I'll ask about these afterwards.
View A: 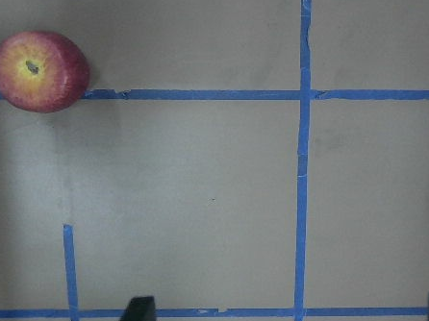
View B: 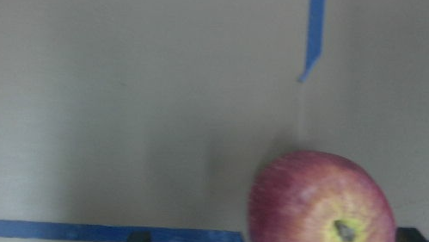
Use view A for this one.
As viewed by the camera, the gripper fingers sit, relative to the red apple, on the right.
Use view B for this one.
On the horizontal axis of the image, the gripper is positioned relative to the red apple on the left.
